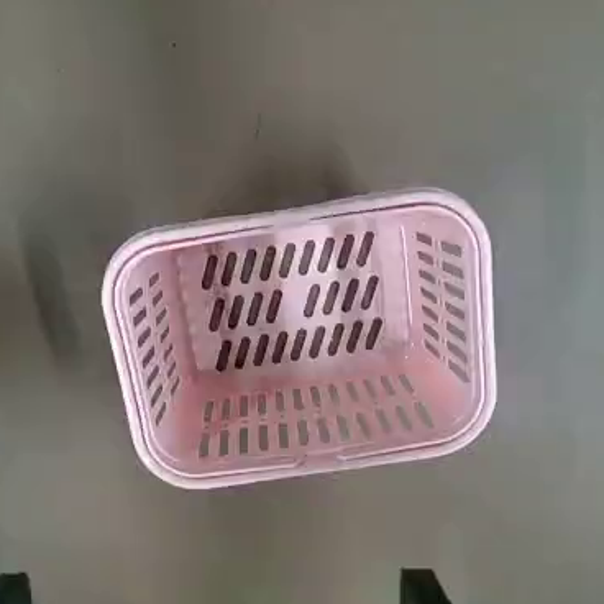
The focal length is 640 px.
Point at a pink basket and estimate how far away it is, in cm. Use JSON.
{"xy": [307, 340], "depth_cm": 61.4}
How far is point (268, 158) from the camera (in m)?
0.566
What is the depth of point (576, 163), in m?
0.563
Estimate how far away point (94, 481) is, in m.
0.664
